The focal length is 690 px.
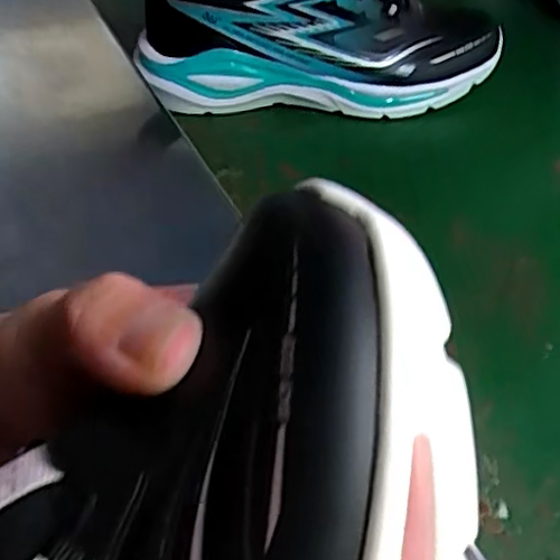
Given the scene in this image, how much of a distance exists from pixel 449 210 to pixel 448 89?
0.096 metres

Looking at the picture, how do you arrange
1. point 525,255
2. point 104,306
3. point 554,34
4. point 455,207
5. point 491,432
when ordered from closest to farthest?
point 104,306 → point 491,432 → point 525,255 → point 455,207 → point 554,34

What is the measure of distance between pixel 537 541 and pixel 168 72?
1.262ft

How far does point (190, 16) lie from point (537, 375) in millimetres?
332

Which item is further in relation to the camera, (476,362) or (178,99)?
(178,99)

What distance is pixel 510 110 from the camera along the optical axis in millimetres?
547

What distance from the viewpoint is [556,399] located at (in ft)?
1.201

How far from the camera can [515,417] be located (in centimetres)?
36.1

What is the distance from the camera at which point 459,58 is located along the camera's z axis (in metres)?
0.516

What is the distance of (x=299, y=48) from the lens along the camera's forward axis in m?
0.498

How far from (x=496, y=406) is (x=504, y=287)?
0.304ft

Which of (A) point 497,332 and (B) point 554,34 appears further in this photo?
(B) point 554,34

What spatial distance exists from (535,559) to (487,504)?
30 millimetres

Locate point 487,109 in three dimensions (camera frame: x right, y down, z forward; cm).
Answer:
(16.6, -13.6, 54.4)

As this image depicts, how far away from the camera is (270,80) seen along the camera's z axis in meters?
0.507

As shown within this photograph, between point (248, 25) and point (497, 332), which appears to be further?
point (248, 25)

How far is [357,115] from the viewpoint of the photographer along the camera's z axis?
0.518m

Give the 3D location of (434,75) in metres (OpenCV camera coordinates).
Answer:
(0.116, -0.154, 0.512)

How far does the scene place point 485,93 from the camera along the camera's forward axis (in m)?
0.543

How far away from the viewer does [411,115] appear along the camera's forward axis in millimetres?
527

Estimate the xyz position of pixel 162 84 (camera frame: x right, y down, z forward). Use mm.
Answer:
(-87, -145, 514)

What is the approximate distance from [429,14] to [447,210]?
0.152 metres

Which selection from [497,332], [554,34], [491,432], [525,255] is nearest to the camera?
[491,432]
